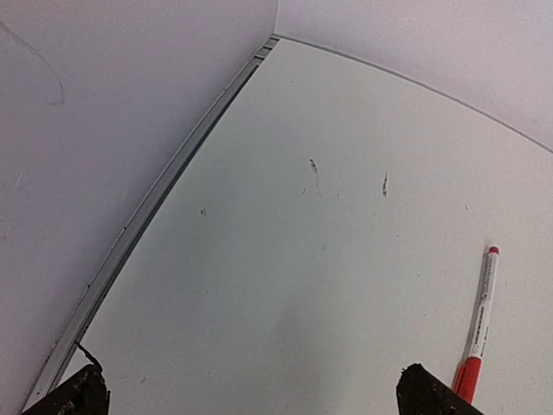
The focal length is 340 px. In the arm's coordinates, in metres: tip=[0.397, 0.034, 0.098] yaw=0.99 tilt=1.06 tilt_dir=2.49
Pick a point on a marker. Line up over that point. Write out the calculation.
Marker: pixel (470, 369)
Going straight down, the gripper lands at: (236, 403)
Offset right in the picture: about 0.157 m
Offset up in the picture: about 0.006 m
Picture right, in the arm's axes = (cos(yaw), sin(yaw)) = (cos(0.99), sin(0.99)) = (0.549, 0.836)
Picture up, in the arm's axes = (-sin(yaw), cos(yaw)) = (-0.836, 0.549)
Move = offset right * picture right + offset up * picture up = 0.157 * (0.549, 0.836) + 0.006 * (-0.836, 0.549) = (0.081, 0.135) m
Target = tip + move = (0.397, 0.034) + (0.081, 0.135) = (0.478, 0.169) m
Distance to move = sqrt(0.081^2 + 0.135^2) = 0.157 m
Lined up before the move (within 0.02 m)? 0.157 >= 0.02, so no
